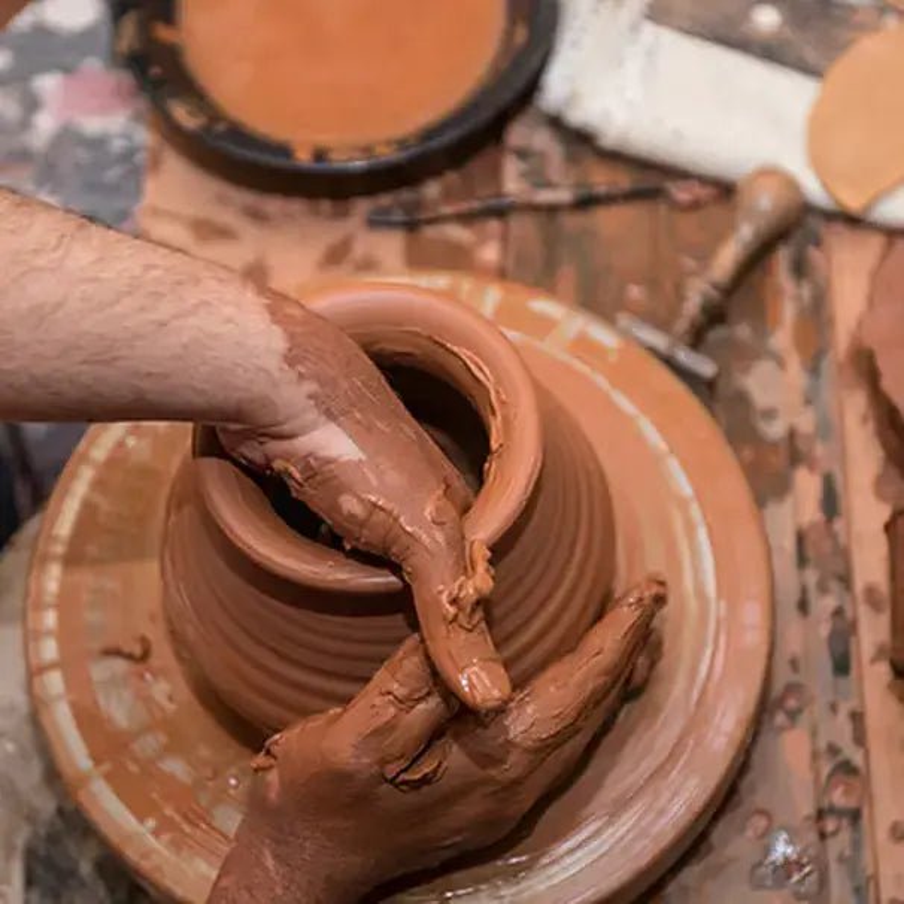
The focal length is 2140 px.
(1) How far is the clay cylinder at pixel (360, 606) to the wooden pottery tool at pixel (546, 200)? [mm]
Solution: About 355 mm
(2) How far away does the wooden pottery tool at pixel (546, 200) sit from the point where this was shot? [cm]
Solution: About 100.3 cm
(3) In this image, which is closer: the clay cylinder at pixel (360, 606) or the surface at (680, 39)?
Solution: The clay cylinder at pixel (360, 606)
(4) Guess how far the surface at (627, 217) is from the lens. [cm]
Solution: About 100.7 cm
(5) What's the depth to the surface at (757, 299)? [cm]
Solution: About 97.6 cm
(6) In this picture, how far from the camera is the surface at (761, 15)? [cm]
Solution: About 104.3 cm
